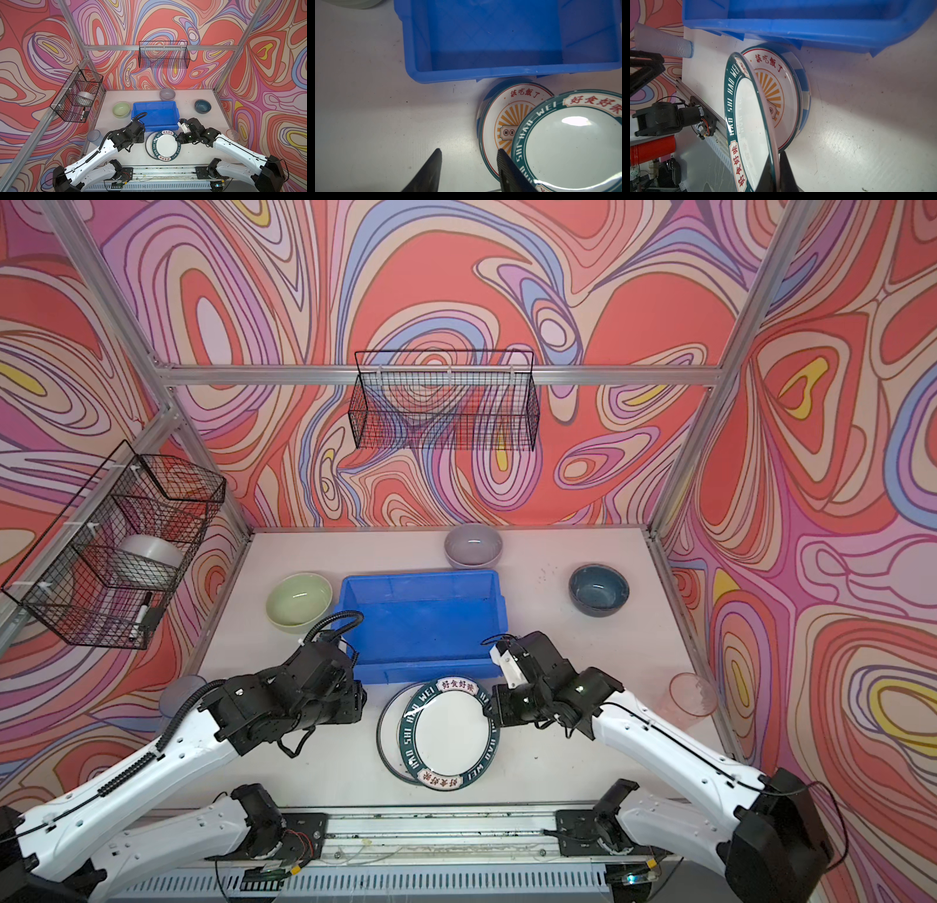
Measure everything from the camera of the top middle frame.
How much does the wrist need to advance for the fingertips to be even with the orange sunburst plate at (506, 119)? 121 millimeters
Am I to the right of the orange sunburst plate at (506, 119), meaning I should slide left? no
